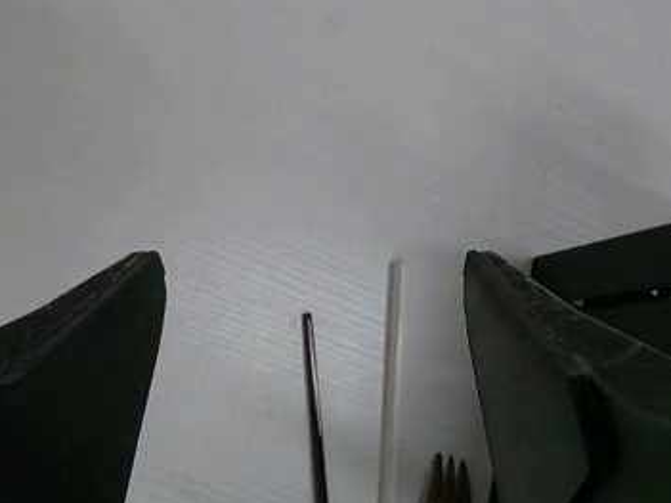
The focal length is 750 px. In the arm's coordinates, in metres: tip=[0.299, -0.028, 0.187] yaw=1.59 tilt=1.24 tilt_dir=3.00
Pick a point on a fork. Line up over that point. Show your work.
Fork: at (450, 500)
Going straight down, the gripper lands at: (141, 351)
Gap right in the picture ≈ 0.143 m
Gap up in the picture ≈ -0.063 m
Picture right, in the arm's axes = (cos(yaw), sin(yaw)) = (cos(1.59), sin(1.59)) = (-0.019, 1.000)
Picture up, in the arm's axes = (-sin(yaw), cos(yaw)) = (-1.000, -0.019)
Move = gap right × picture right + gap up × picture up = 0.143 × (-0.019, 1.000) + (-0.063) × (-1.000, -0.019) = (0.060, 0.144) m
New position = tip + move = (0.299, -0.028) + (0.060, 0.144) = (0.359, 0.116) m
Length of the move = √(0.060² + 0.144²) = 0.156 m
Lined up already (within 0.02 m)? 0.156 ≥ 0.02, so no
